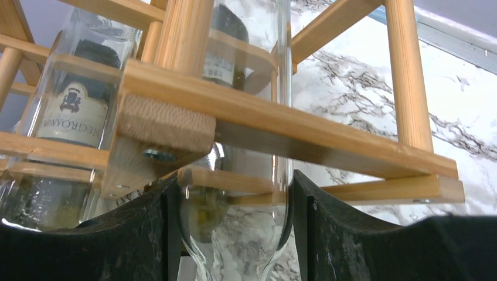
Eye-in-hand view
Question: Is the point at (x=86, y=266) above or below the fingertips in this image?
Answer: Below

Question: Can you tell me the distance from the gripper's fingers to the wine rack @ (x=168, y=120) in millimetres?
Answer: 101 mm

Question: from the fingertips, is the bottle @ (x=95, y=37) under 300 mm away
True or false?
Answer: True

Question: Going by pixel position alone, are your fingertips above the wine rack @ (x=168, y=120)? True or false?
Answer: False

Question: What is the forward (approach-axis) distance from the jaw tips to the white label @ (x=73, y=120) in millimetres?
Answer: 91 mm

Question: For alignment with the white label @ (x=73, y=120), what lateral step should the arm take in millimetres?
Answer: 164 mm left

